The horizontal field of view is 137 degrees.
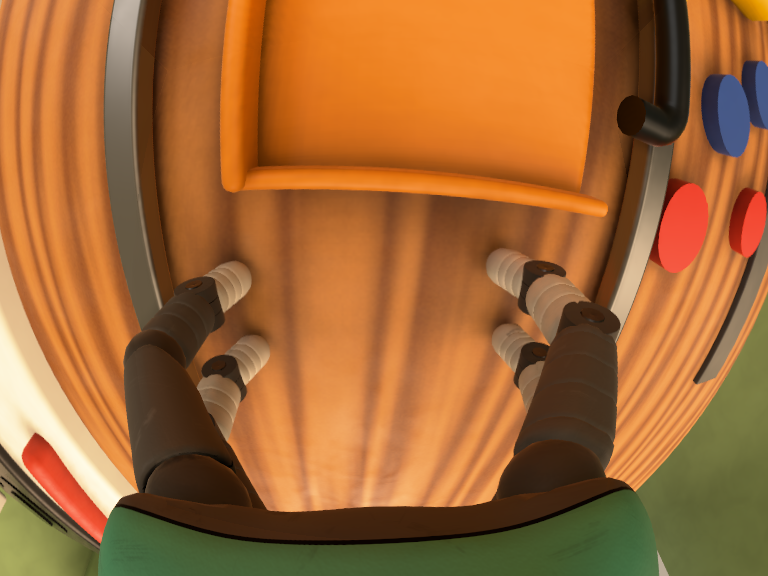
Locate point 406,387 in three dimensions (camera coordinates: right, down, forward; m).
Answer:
(0.012, 0.053, 0.165)

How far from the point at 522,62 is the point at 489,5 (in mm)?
22

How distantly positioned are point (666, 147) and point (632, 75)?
38 millimetres

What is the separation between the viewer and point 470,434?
189 millimetres

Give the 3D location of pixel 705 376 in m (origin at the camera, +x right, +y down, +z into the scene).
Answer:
(0.316, 0.087, 0.193)

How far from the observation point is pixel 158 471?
1.42 inches

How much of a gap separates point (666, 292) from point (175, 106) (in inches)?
11.14

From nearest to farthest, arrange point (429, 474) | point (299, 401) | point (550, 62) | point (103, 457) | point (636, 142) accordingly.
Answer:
point (550, 62)
point (636, 142)
point (299, 401)
point (429, 474)
point (103, 457)

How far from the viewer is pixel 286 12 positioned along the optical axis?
2.72 inches

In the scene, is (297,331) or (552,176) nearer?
(552,176)

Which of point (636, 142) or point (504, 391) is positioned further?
point (504, 391)

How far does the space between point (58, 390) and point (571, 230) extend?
474mm

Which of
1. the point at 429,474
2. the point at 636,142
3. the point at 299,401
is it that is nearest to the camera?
the point at 636,142

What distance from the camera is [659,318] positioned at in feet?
0.53

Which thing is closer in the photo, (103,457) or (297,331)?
(297,331)

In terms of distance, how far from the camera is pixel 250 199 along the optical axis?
117mm

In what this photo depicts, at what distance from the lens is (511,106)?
0.283ft

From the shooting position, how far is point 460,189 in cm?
8.5

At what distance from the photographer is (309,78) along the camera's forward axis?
0.08 meters

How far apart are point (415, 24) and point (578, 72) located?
0.06m

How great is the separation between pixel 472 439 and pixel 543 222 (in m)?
0.14

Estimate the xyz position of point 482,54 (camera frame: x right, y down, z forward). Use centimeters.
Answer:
(3.1, -7.3, 7.8)

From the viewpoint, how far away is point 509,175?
9.7 centimetres
